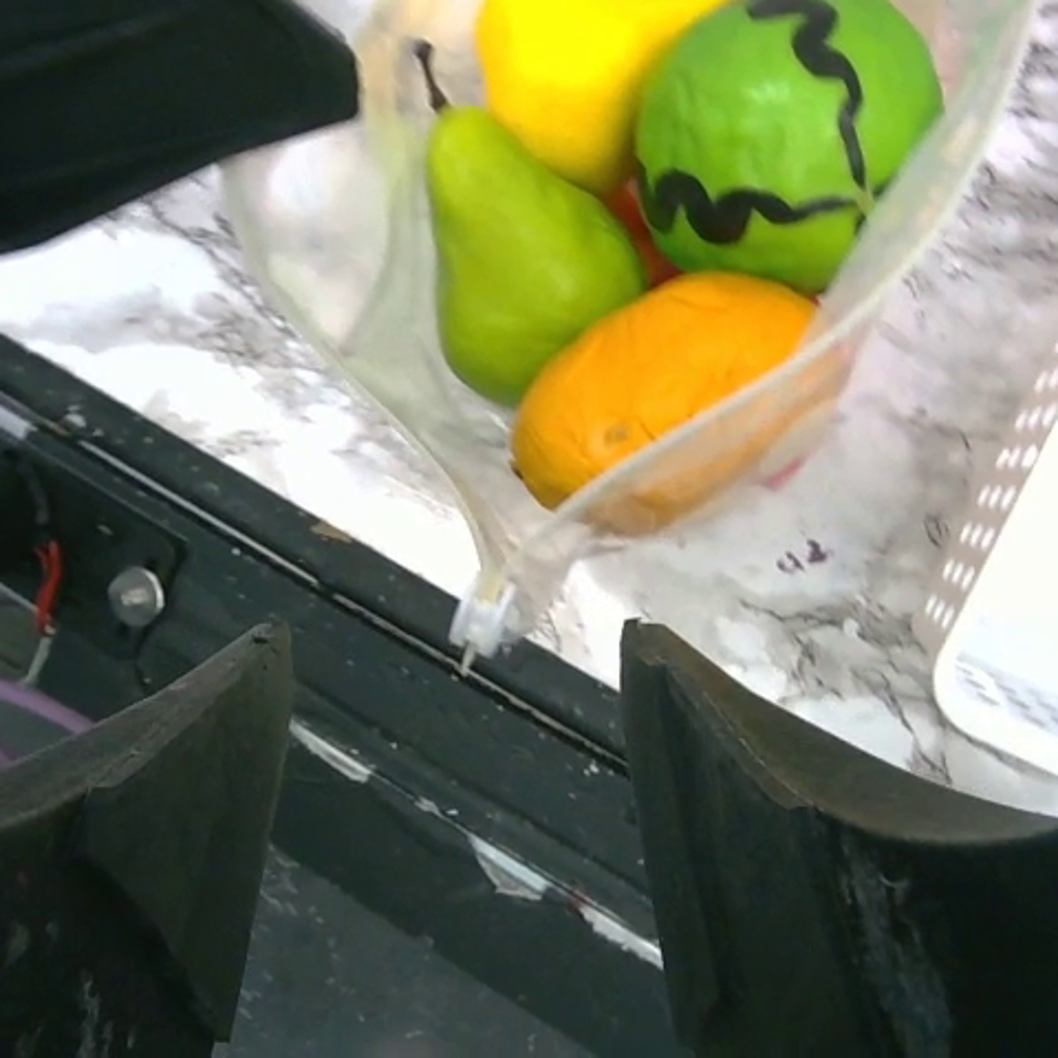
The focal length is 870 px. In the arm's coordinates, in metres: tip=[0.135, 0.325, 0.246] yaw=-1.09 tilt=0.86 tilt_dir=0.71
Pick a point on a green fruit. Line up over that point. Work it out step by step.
Green fruit: at (787, 109)
Where the gripper would land: (491, 631)
Offset right in the picture ≈ 0.060 m
Offset up in the picture ≈ 0.117 m
Picture right, in the arm's axes = (cos(yaw), sin(yaw)) = (cos(-1.09), sin(-1.09)) = (0.462, -0.887)
Picture up, in the arm's axes = (-sin(yaw), cos(yaw)) = (0.887, 0.462)
Move = offset right × picture right + offset up × picture up = 0.060 × (0.462, -0.887) + 0.117 × (0.887, 0.462) = (0.131, 0.001) m
Goal = tip + move = (0.135, 0.325) + (0.131, 0.001) = (0.266, 0.326) m
Length of the move = √(0.131² + 0.001²) = 0.131 m
Lined up before moving (within 0.02 m)? 0.131 ≥ 0.02, so no
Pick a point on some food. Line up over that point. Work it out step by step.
Food: at (567, 65)
Where the gripper would land: (491, 631)
Offset right in the picture ≈ 0.000 m
Offset up in the picture ≈ 0.152 m
Picture right, in the arm's axes = (cos(yaw), sin(yaw)) = (cos(-1.09), sin(-1.09)) = (0.462, -0.887)
Picture up, in the arm's axes = (-sin(yaw), cos(yaw)) = (0.887, 0.462)
Move = offset right × picture right + offset up × picture up = 0.000 × (0.462, -0.887) + 0.152 × (0.887, 0.462) = (0.135, 0.070) m
Goal = tip + move = (0.135, 0.325) + (0.135, 0.070) = (0.270, 0.395) m
Length of the move = √(0.135² + 0.070²) = 0.152 m
Lined up before moving (within 0.02 m)? 0.152 ≥ 0.02, so no
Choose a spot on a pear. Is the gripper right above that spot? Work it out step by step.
Pear: at (538, 263)
Where the gripper would land: (491, 631)
Offset right in the picture ≈ -0.006 m (as if seen from straight overhead; perspective puts the point's pixel right of the landing spot)
Offset up in the picture ≈ 0.092 m
Picture right, in the arm's axes = (cos(yaw), sin(yaw)) = (cos(-1.09), sin(-1.09)) = (0.462, -0.887)
Picture up, in the arm's axes = (-sin(yaw), cos(yaw)) = (0.887, 0.462)
Move = offset right × picture right + offset up × picture up = -0.006 × (0.462, -0.887) + 0.092 × (0.887, 0.462) = (0.079, 0.048) m
Goal = tip + move = (0.135, 0.325) + (0.079, 0.048) = (0.214, 0.373) m
Length of the move = √(0.079² + 0.048²) = 0.092 m
Lined up (within 0.02 m)? 0.092 ≥ 0.02, so no
